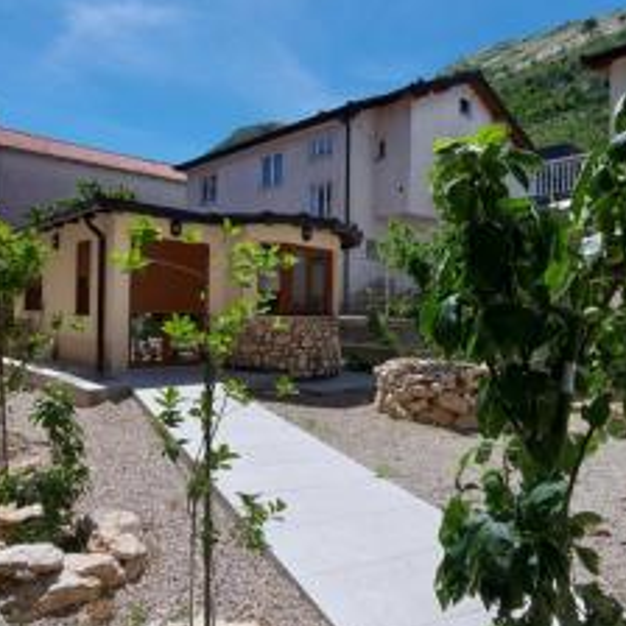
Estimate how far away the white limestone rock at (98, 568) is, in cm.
381.9
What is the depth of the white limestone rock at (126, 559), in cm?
408.2
